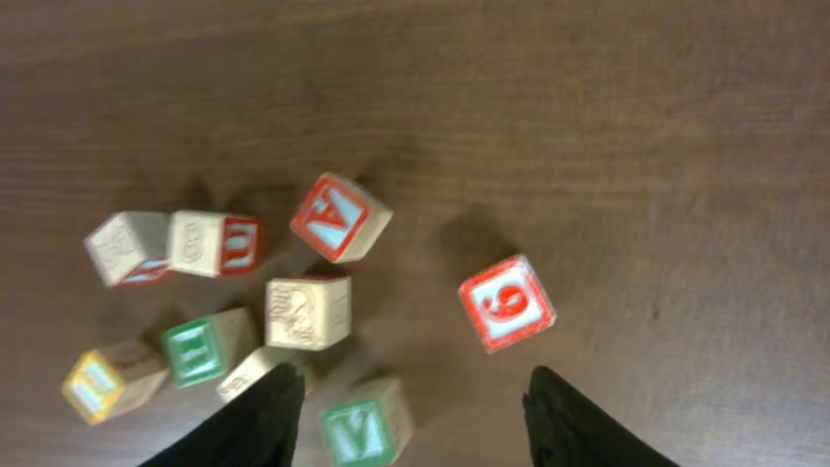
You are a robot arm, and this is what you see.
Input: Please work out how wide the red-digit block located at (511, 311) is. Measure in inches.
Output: 1.2 inches
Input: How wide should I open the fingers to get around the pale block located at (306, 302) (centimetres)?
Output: 4.1 centimetres
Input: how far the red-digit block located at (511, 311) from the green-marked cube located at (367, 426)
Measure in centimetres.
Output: 8.2 centimetres
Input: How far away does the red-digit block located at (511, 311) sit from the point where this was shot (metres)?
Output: 0.169 metres
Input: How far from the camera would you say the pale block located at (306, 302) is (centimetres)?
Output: 19.4 centimetres
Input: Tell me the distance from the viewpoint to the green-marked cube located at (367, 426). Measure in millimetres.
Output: 185 millimetres
